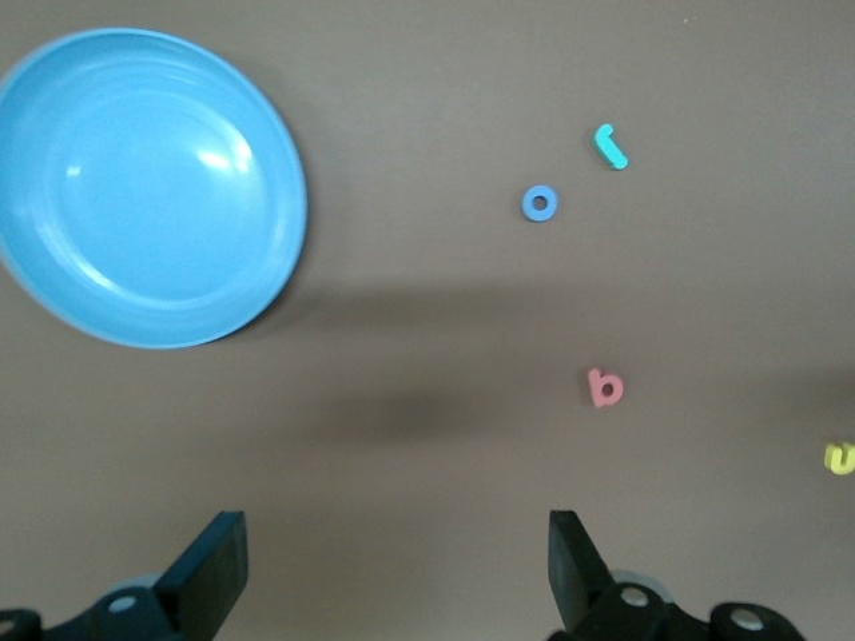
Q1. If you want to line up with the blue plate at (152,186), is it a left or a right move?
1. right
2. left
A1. 2. left

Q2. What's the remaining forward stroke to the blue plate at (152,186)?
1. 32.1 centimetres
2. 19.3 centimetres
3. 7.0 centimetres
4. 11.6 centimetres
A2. 2. 19.3 centimetres

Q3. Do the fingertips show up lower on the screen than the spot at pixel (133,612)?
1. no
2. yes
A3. 1. no

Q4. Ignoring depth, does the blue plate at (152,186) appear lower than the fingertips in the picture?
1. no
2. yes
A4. 1. no

